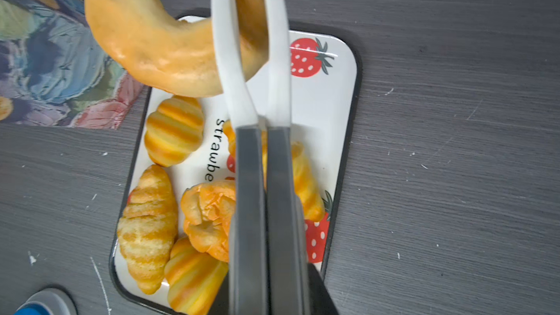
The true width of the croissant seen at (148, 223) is 6.7 cm.
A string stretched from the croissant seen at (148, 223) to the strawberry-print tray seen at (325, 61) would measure 27.4 cm.
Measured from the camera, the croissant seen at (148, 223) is 30.2 cm away.
